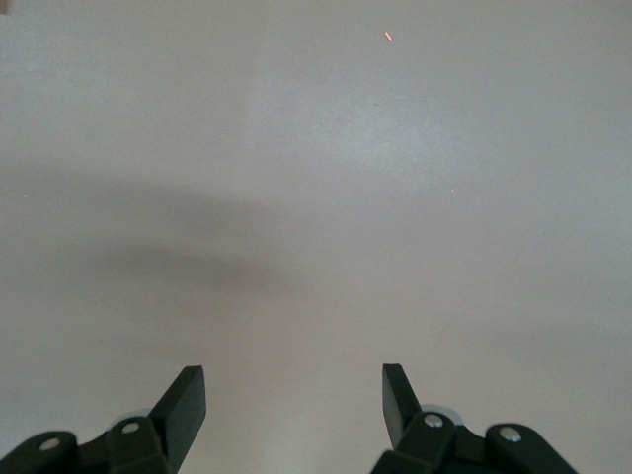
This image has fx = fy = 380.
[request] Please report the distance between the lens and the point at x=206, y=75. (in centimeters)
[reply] ~42.7 cm.
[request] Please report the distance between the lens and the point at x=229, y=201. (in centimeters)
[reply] ~45.6 cm.
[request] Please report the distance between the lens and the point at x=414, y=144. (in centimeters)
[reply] ~45.3 cm.
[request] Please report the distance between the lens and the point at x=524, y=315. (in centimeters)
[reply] ~50.3 cm.
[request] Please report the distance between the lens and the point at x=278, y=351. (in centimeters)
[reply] ~49.6 cm.
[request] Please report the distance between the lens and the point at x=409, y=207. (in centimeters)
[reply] ~46.8 cm.
